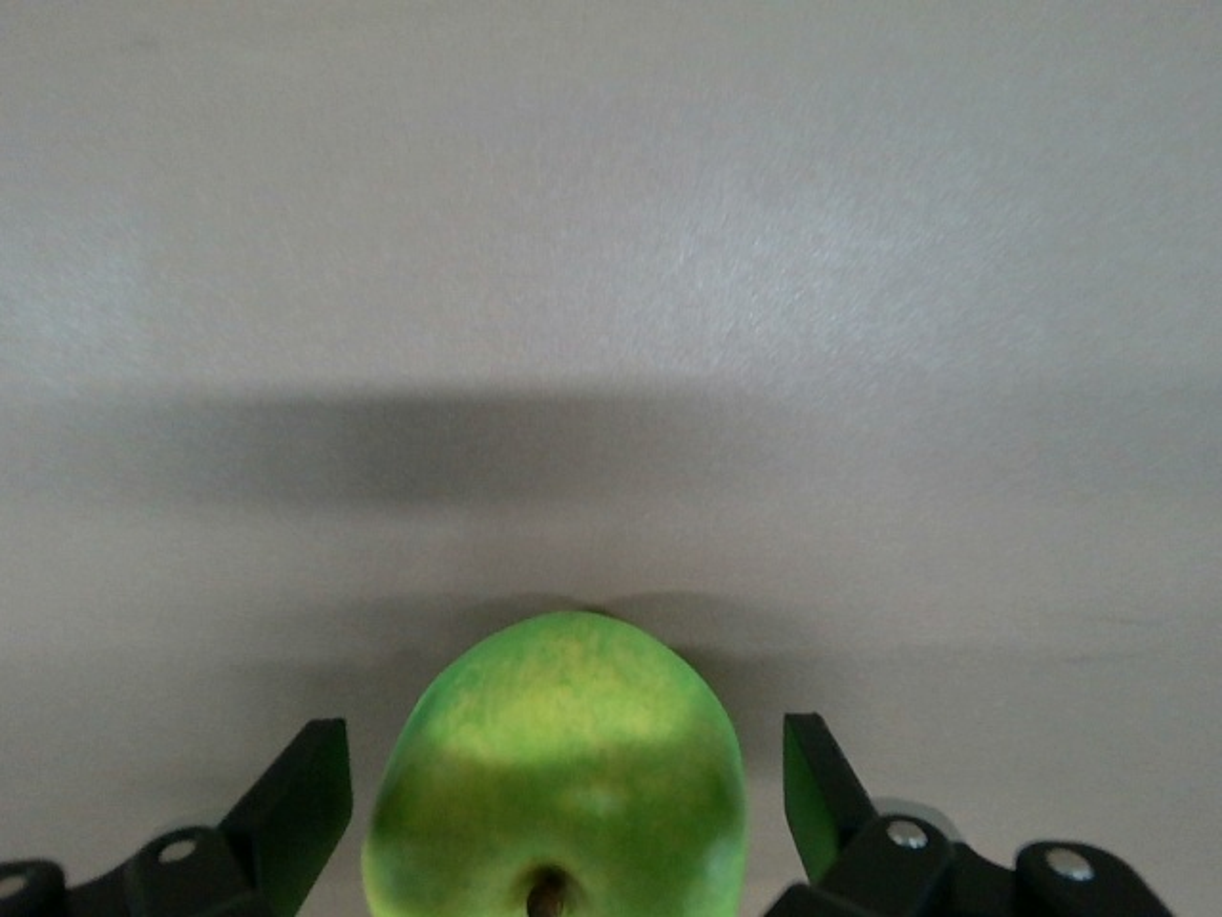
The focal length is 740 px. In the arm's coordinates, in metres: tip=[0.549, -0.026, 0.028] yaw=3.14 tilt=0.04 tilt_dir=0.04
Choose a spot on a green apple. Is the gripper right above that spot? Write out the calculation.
Green apple: pixel (566, 765)
Where the gripper would land: (567, 730)
Offset right in the image ≈ 0.002 m
Offset up in the image ≈ 0.008 m, ignoring height (the point only appears below the landing spot because of the viewpoint)
Image right, in the arm's axes = (cos(yaw), sin(yaw)) = (cos(3.14), sin(3.14)) = (-1.000, 0.002)
Image up, in the arm's axes = (-sin(yaw), cos(yaw)) = (-0.002, -1.000)
Move = offset right · image right + offset up · image up = 0.002 · (-1.000, 0.002) + 0.008 · (-0.002, -1.000) = (-0.002, -0.008) m
Target = tip + move = (0.549, -0.026) + (-0.002, -0.008) = (0.547, -0.034) m
Distance to move = √((-0.002)² + (-0.008)²) = 0.008 m
Lined up (within 0.02 m)? 0.008 < 0.02, so yes
